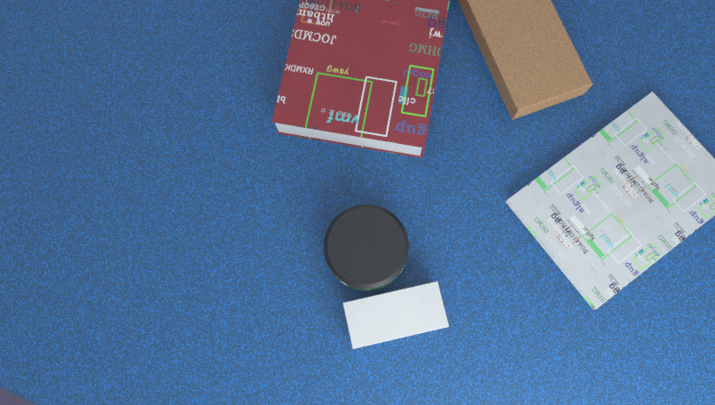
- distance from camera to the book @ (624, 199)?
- approximately 23.1 inches
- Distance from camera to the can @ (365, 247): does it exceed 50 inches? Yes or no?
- no
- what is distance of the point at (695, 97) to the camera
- approximately 24.4 inches
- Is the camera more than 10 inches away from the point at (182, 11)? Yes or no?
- yes
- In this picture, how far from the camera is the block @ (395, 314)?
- approximately 21.6 inches
